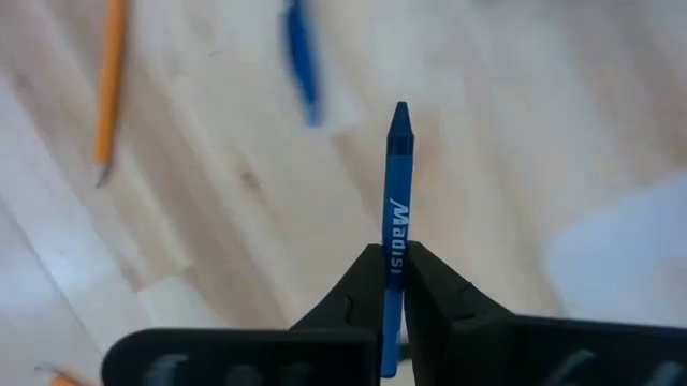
<question>How far into the scene is the surface at 101,145, counting from the camera? A rough figure will do. Answer in a sentence.</question>
<answer>In this image, the depth of the surface at 101,145 is roughly 20 centimeters.</answer>
<question>Which would the camera see as farther away: the blue crayon at 396,183 or the surface at 510,174? Answer in a sentence.</question>
<answer>Of the blue crayon at 396,183 and the surface at 510,174, the one farther from the camera is the surface at 510,174.</answer>
<question>Give the 3D distance separating the surface at 510,174 and the blue crayon at 396,183. A rough figure will do. Answer in a sentence.</question>
<answer>Taking depth into account, the surface at 510,174 and the blue crayon at 396,183 are 12 centimeters apart.</answer>
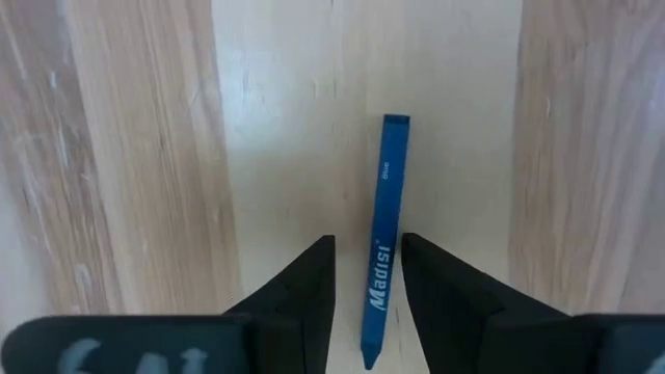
<question>How far into the scene is the surface at 458,160, counting from the camera? A rough figure will do. Answer in a sentence.</question>
<answer>In this image, the depth of the surface at 458,160 is roughly 10 centimeters.</answer>
<question>Which would the camera see as farther away: the surface at 345,285 or the surface at 646,334? Answer in a sentence.</question>
<answer>Of the surface at 345,285 and the surface at 646,334, the one farther from the camera is the surface at 345,285.</answer>
<question>Give the 3D distance separating the surface at 345,285 and the crayon at 381,238. A rough figure will do. Answer in a sentence.</question>
<answer>Taking depth into account, the surface at 345,285 and the crayon at 381,238 are 2 centimeters apart.</answer>
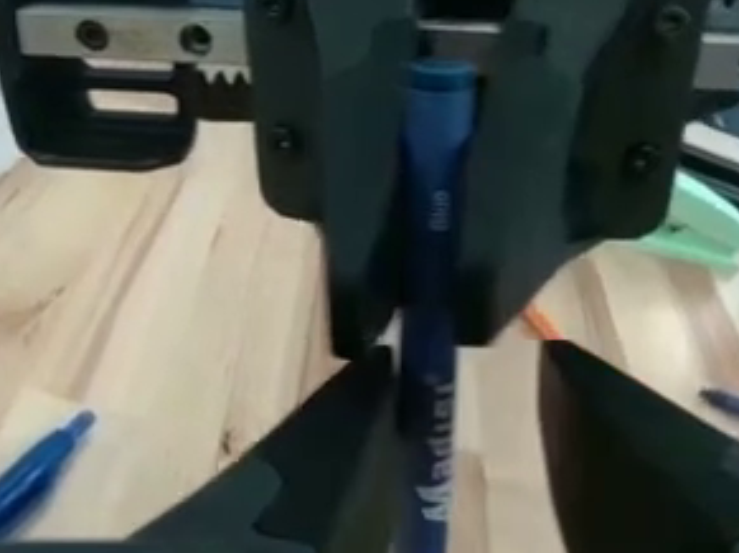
<question>How far into the scene is the blue crayon at 427,254, counting from the camera? A rough figure will do. Answer in a sentence.</question>
<answer>In this image, the depth of the blue crayon at 427,254 is roughly 9 centimeters.</answer>
<question>Which would the camera see as farther away: the surface at 123,318 or the surface at 712,478? Answer in a sentence.</question>
<answer>Of the surface at 123,318 and the surface at 712,478, the one farther from the camera is the surface at 123,318.</answer>
<question>Give the 3D distance separating the surface at 699,541 and the blue crayon at 427,254. A rough figure will do. Answer in a sentence.</question>
<answer>Taking depth into account, the surface at 699,541 and the blue crayon at 427,254 are 4 centimeters apart.</answer>
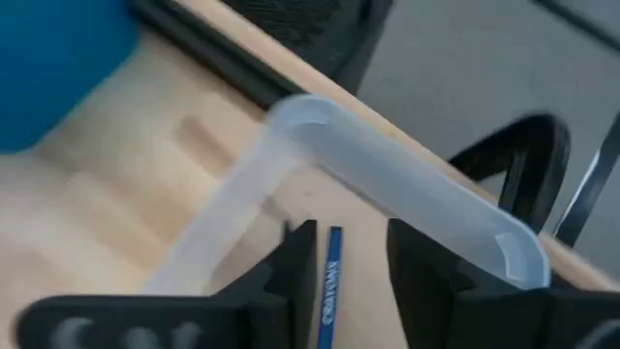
<question>How far into the scene is the surface at 134,165, counting from the camera? A rough figure will do. Answer in a sentence.</question>
<answer>In this image, the depth of the surface at 134,165 is roughly 19 centimeters.</answer>
<question>Which would the camera see as farther away: the surface at 401,90 or the surface at 62,284? Answer in a sentence.</question>
<answer>Of the surface at 401,90 and the surface at 62,284, the one farther from the camera is the surface at 401,90.</answer>
<question>Give the 3D distance separating the surface at 535,166 and the blue pen at 328,285. A rough figure will do. Answer in a sentence.</question>
<answer>Taking depth into account, the surface at 535,166 and the blue pen at 328,285 are 13 centimeters apart.</answer>
